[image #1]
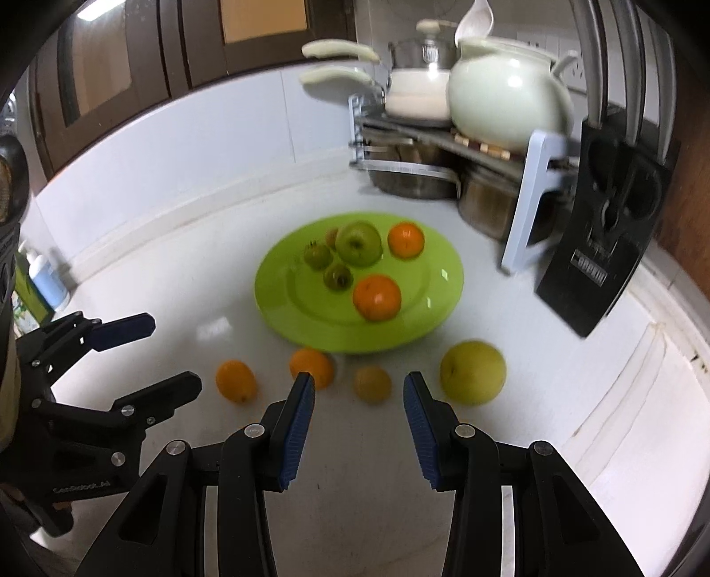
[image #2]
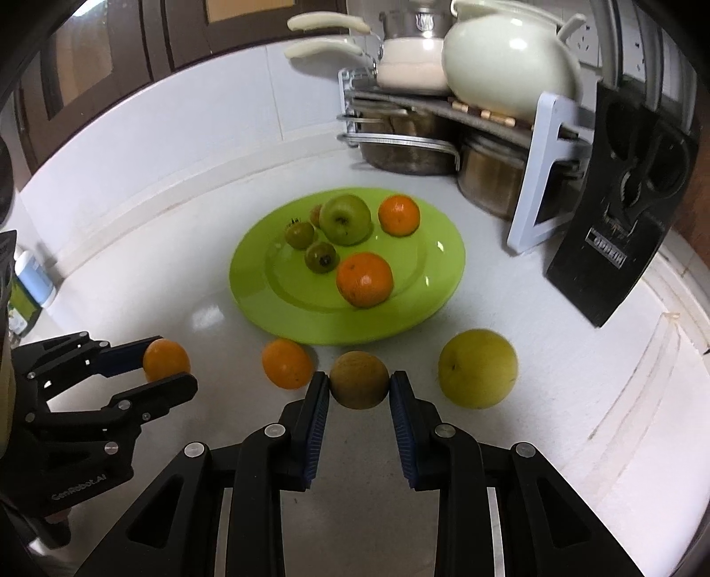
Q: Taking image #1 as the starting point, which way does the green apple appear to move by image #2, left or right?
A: left
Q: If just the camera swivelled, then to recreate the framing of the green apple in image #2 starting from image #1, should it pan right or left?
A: right
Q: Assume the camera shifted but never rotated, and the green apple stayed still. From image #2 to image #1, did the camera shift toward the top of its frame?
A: yes
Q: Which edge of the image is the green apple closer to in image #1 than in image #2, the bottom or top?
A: bottom
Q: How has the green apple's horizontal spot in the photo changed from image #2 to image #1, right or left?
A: right
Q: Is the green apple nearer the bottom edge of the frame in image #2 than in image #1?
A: no
